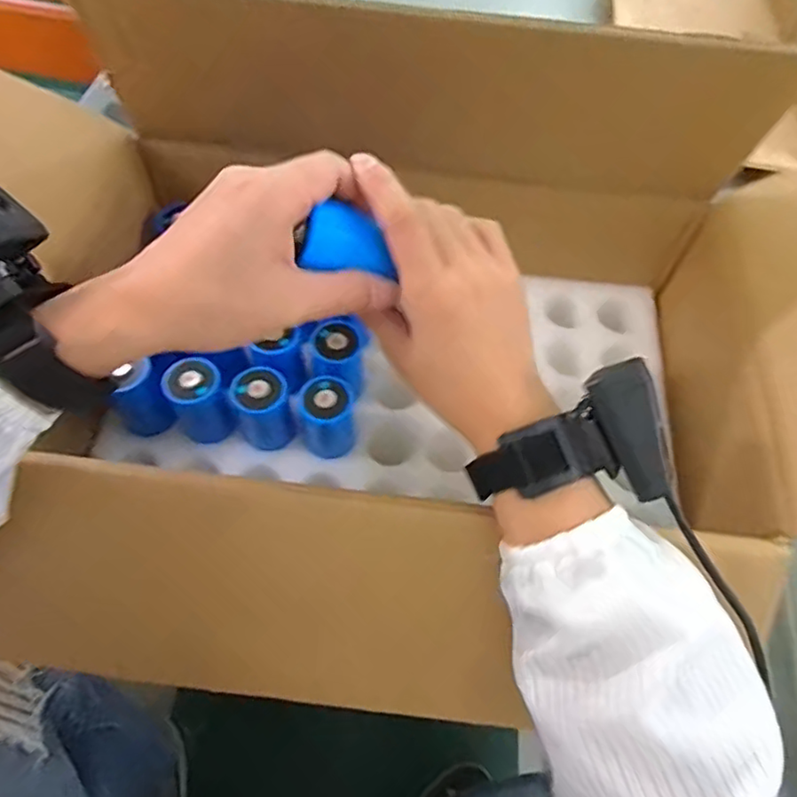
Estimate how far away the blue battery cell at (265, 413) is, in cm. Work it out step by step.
Edge pixels: (261, 367), (261, 450)
Real size ≈ 6.4 cm
Size in pixels = 450 - 367 = 83 px
Focal length ≈ 620 px
Depth = focal length * real size / size in pixels = 620 * 6.4 / 83 = 47.8 cm
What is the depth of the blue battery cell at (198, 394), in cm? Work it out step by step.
Edge pixels: (179, 359), (219, 442)
Real size ≈ 7.0 cm
Size in pixels = sqrt((219 - 179)^2 + (442 - 359)^2) = 92 px
Depth = focal length * real size / size in pixels = 620 * 7.0 / 92 = 47.2 cm
